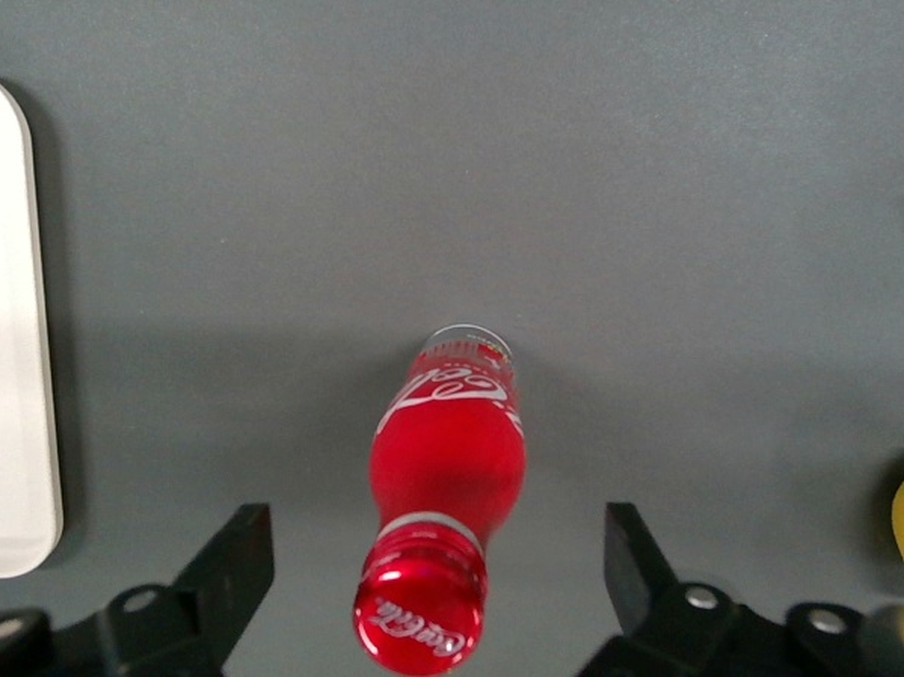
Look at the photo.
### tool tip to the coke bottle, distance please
I estimate 26 mm.

